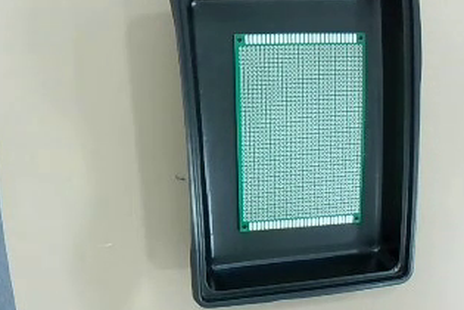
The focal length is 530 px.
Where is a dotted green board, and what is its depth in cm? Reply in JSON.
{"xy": [299, 81], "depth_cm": 30.3}
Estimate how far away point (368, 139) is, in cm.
31.4
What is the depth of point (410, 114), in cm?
28.4
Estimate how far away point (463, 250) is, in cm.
34.4
